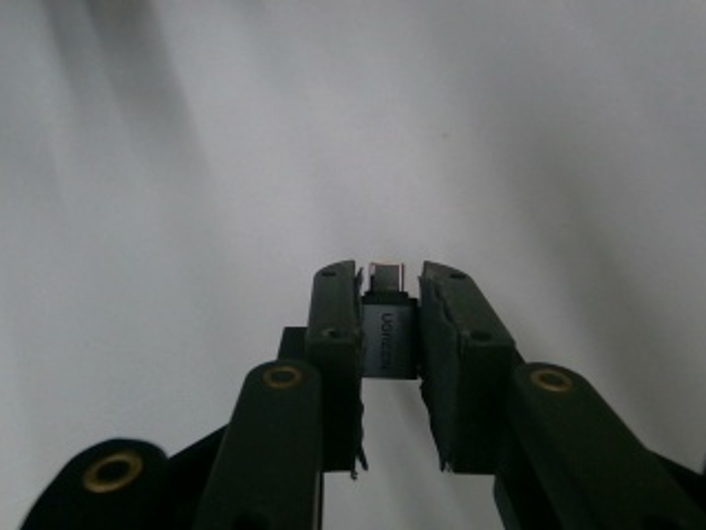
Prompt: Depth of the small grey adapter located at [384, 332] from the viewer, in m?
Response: 0.096 meters

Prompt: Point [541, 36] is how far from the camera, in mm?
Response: 158 millimeters

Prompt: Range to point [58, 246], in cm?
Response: 15.5 centimeters

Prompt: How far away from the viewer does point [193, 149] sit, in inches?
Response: 6.3 inches

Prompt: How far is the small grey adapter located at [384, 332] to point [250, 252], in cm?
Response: 6.7 centimeters

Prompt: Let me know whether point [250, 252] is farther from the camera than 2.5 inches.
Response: yep

